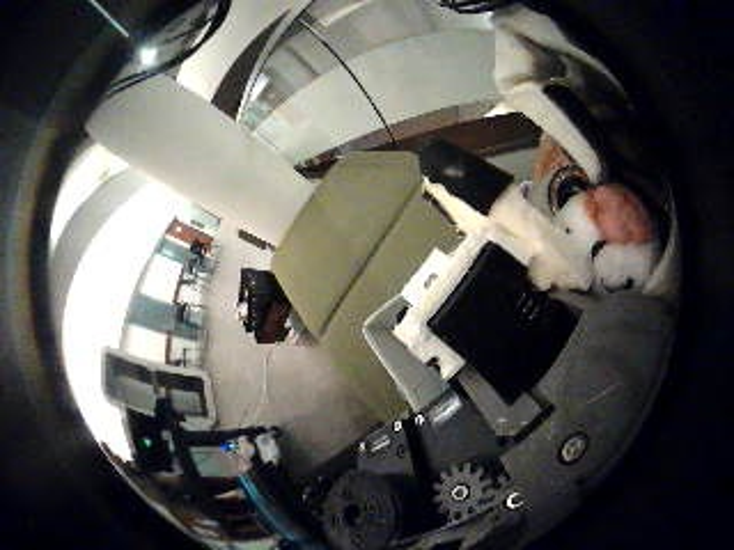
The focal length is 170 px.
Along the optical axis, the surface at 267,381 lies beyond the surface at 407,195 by 76 cm.
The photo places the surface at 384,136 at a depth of 308 cm.
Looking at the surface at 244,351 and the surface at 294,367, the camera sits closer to the surface at 294,367.
